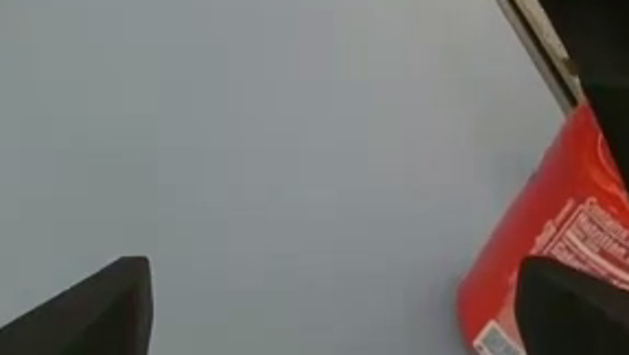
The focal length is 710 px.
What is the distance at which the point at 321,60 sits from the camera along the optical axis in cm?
37.2

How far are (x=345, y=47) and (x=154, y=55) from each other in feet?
0.340

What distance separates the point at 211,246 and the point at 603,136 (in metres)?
0.155

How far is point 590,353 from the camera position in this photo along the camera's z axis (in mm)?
89

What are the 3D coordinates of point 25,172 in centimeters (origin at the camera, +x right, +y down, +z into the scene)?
(-11.9, -0.2, 28.5)

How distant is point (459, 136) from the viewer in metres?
0.362

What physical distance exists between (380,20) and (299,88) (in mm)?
82

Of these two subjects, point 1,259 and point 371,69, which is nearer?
point 1,259

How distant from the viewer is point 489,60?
40.9cm

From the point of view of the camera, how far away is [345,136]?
342 mm

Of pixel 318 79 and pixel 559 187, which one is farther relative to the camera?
pixel 318 79

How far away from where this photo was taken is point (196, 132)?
1.052 ft

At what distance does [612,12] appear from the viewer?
17.4 cm

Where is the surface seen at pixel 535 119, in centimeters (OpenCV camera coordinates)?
(11.7, -3.1, 38.5)

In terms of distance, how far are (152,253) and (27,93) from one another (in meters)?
0.100

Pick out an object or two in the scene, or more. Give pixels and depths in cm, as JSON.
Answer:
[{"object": "red can", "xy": [614, 257], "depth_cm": 21.4}]

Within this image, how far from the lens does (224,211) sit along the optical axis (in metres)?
0.298

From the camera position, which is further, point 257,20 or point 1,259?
point 257,20
